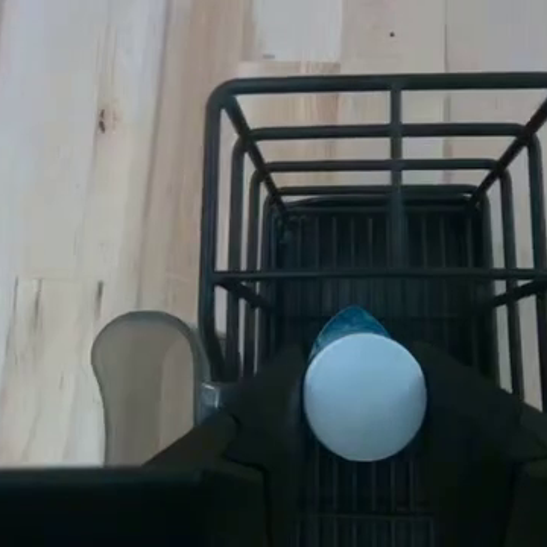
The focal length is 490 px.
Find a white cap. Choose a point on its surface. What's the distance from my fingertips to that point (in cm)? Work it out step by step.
Where the fingertips would meet: pixel (360, 364), depth ≈ 11.0 cm
White cap: pixel (363, 377), depth ≈ 8.5 cm
Ahead = object depth − fingertip depth = 8.5 − 11.0 = -2.5 cm
Right of the fingertips ≈ -0.2 cm
Down from the fingertips ≈ -0.2 cm
Total distance = √(ahead² + right² + down²) = √((-2.5)² + (-0.2)² + (-0.2)²) = 2.5 cm
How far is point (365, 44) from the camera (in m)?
0.210
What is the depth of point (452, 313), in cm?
18.7
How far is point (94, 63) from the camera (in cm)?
21.8
